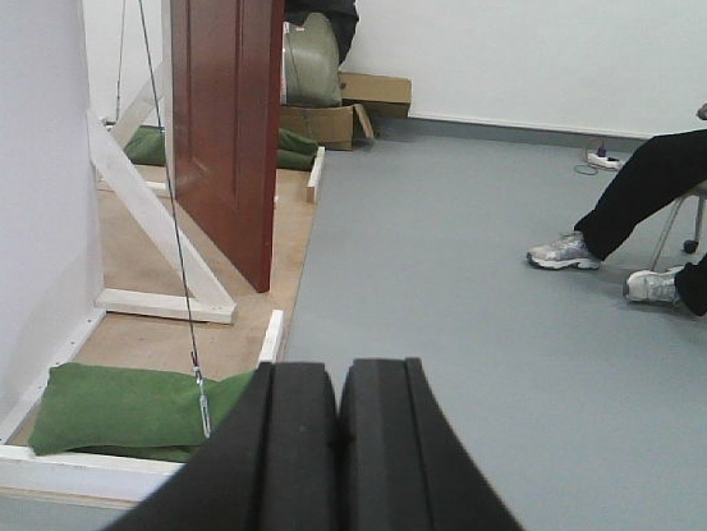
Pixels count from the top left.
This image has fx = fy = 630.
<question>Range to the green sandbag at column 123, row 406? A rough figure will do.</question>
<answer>Around 120 cm.</answer>
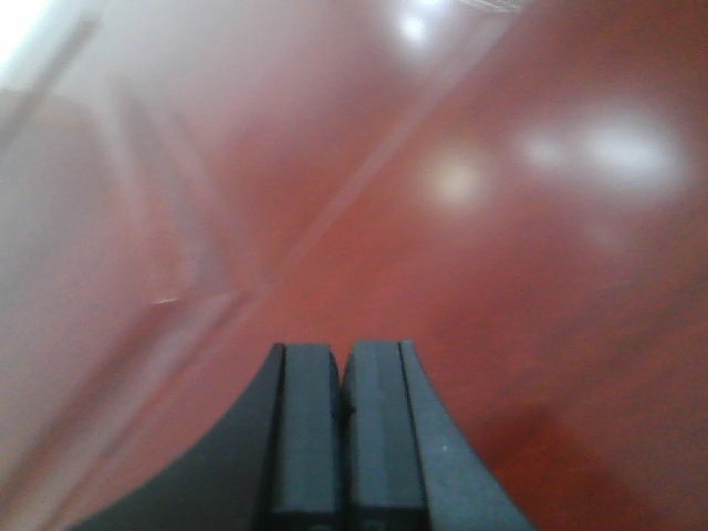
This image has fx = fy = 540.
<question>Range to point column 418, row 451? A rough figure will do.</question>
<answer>Around 8 cm.</answer>
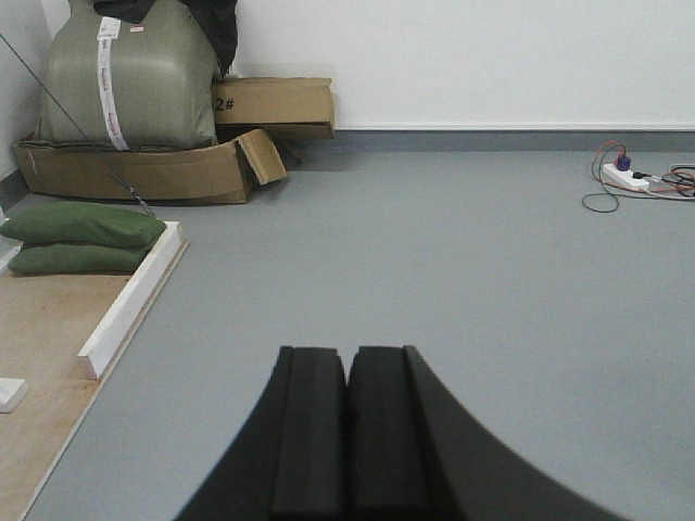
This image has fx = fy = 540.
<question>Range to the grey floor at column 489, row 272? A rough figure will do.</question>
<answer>Around 171 cm.</answer>
